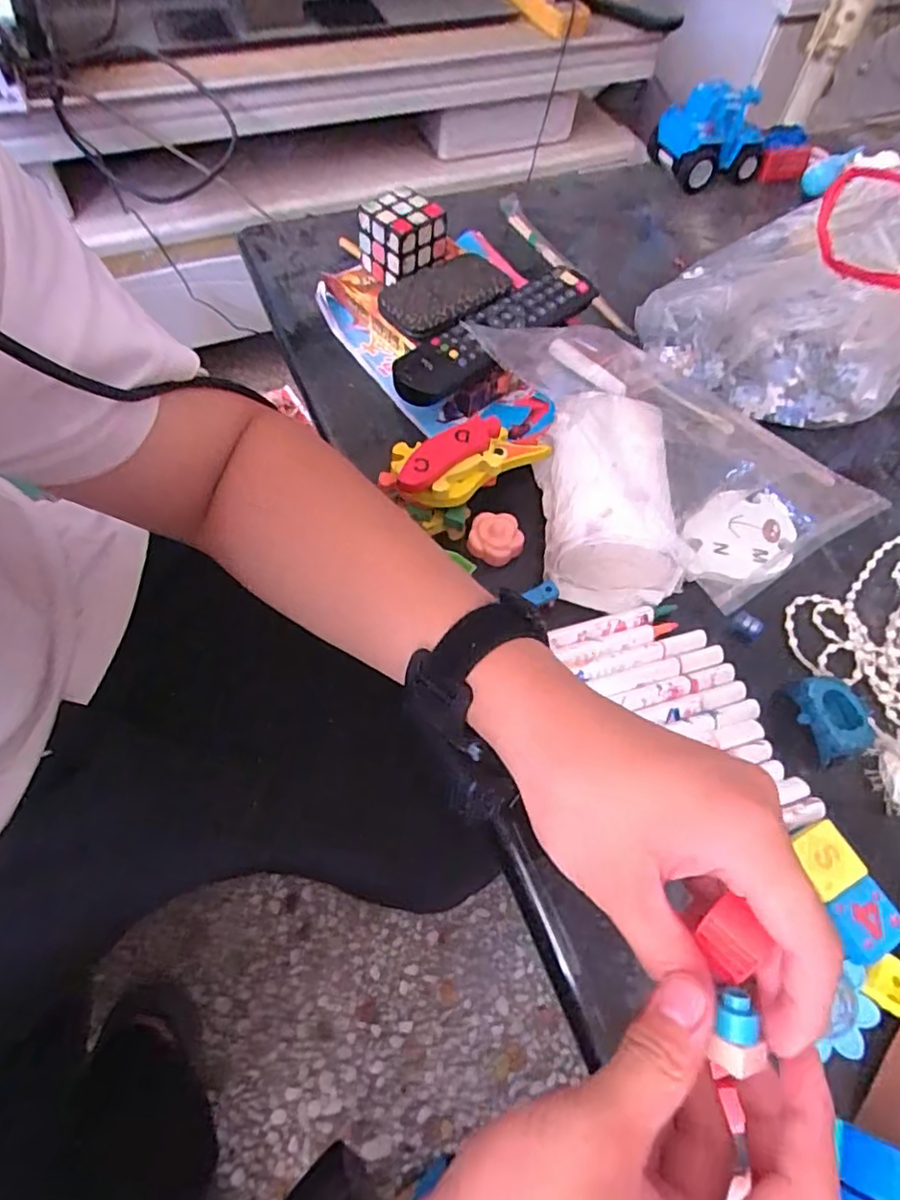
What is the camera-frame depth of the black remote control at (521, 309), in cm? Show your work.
Edge pixels: (398, 394), (591, 283)
True size across the line of sight ≈ 16.8 cm
Size in pixels = √((591 − 398)² + (394 − 283)²) = 223 px
Focal length ≈ 610 px
Distance from the camera = focal length × true size ÷ size in pixels = 610 × 16.8 ÷ 223 = 46.0 cm
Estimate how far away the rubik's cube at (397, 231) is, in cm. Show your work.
Edge pixels: (395, 189), (395, 283)
True size across the line of sight ≈ 7.6 cm
Size in pixels = 283 − 189 = 94 px
Distance from the camera = focal length × true size ÷ size in pixels = 610 × 7.6 ÷ 94 = 49.3 cm
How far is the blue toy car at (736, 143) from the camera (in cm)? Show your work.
Edge pixels: (647, 145), (809, 146)
True size across the line of sight ≈ 17.7 cm
Size in pixels = √((809 − 647)² + (146 − 145)²) = 162 px
Distance from the camera = focal length × true size ÷ size in pixels = 610 × 17.7 ÷ 162 = 66.6 cm
